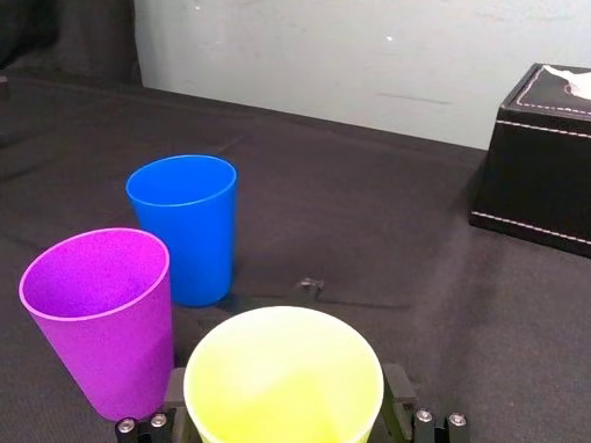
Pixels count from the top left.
Q: Would a 8cm slot accommodate the purple cup seen at (x=94, y=291) widthwise?
a: Yes
b: No
A: a
Q: Which one is deeper in the image, the black tissue box or the purple cup seen at (x=94, y=291)?
a: the purple cup
b: the black tissue box
A: b
Q: What is the real-world size of the purple cup seen at (x=94, y=291) at its longest?
a: 15.3cm
b: 5.4cm
c: 25.6cm
d: 9.1cm
A: d
